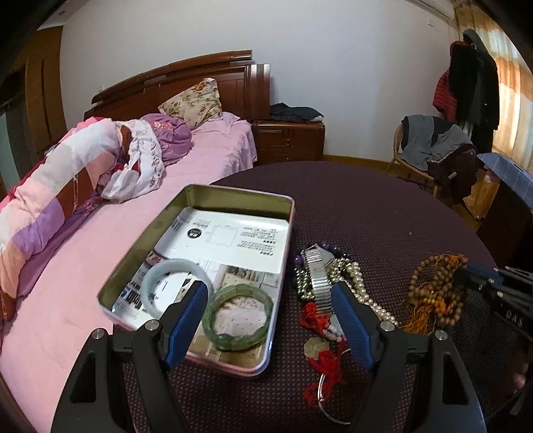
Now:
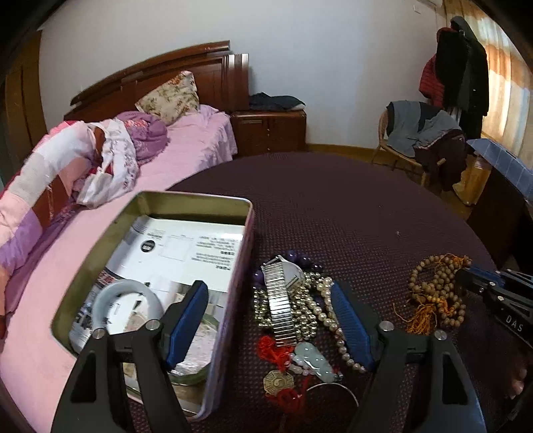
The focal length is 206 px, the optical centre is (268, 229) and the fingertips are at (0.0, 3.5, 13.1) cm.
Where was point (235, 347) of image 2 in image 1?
[279, 318]
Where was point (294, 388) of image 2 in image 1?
[330, 352]
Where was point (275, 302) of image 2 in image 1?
[315, 278]
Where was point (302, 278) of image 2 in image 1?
[334, 262]
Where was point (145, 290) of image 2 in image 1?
[196, 269]
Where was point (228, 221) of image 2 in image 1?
[269, 216]
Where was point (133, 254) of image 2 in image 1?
[180, 240]
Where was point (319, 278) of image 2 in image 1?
[348, 263]
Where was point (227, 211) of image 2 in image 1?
[269, 206]
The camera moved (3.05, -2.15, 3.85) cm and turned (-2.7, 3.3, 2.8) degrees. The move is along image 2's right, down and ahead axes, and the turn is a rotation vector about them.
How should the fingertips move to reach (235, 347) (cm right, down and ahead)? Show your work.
Match in image 1: (279, 318)
Lens distortion: too large to triangulate
Estimated depth ≈ 14.7 cm
Right of the camera ≈ -2.7 cm
Down from the camera ≈ 9.7 cm
From the fingertips = (right, down, depth) - fingertips = (-2.7, 9.7, 14.7) - (0.0, 3.5, 13.1) = (-2.7, 6.2, 1.6) cm
Is that point where the fingertips would close? no
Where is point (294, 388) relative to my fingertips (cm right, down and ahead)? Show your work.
Match in image 1: (330, 352)
Lens distortion: too large to triangulate
Estimated depth ≈ 12.1 cm
Right of the camera ≈ 2.0 cm
Down from the camera ≈ 12.1 cm
From the fingertips = (right, down, depth) - fingertips = (2.0, 12.1, 12.1) - (0.0, 3.5, 13.1) = (2.0, 8.6, -1.0) cm
Is that point where the fingertips would close? no
